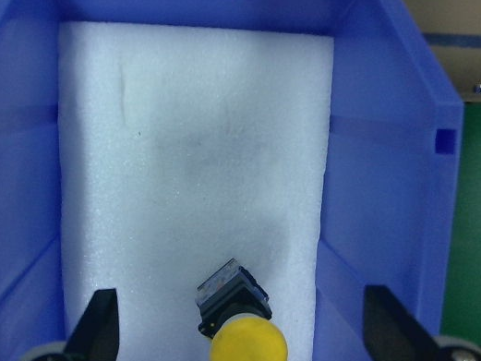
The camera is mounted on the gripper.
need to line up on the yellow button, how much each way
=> Just 0.7 centimetres to the right and 3.2 centimetres down.
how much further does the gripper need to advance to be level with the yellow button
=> Still 2.6 centimetres.
